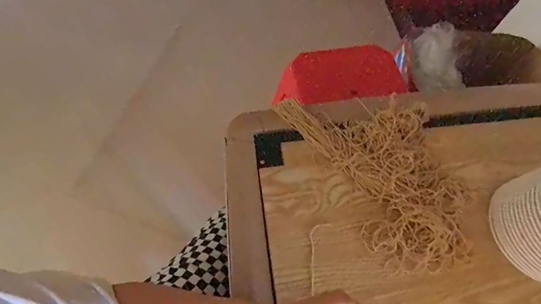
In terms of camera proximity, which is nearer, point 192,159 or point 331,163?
point 331,163

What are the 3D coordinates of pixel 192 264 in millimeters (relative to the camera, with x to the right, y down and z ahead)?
(-143, 208, 604)

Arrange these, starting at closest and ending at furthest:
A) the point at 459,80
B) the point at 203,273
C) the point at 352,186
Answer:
the point at 352,186
the point at 203,273
the point at 459,80

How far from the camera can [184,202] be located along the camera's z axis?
715 mm

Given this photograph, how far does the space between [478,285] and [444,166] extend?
0.18 metres

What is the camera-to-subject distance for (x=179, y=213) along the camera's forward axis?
0.72 metres

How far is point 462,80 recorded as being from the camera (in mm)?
962

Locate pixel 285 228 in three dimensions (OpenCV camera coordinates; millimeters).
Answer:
(23, 115, 491)

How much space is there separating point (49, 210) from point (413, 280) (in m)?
0.63

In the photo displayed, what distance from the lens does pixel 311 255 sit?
1.548 ft

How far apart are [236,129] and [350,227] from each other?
0.25 metres

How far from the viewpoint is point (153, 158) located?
0.63 meters

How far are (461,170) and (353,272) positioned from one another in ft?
0.84

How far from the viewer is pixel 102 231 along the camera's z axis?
66.9 cm

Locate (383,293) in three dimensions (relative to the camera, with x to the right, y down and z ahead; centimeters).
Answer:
(15.7, 19.7, 45.5)

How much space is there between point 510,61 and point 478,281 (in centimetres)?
76.9

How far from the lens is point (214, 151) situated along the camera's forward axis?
679 mm

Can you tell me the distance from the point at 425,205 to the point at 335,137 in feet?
0.55

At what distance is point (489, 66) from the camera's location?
95.0cm

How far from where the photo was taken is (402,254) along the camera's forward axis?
46.9 centimetres

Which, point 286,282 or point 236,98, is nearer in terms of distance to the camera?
point 286,282

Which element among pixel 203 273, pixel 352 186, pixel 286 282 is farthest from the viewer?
pixel 203 273

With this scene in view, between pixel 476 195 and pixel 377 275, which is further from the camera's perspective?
pixel 476 195
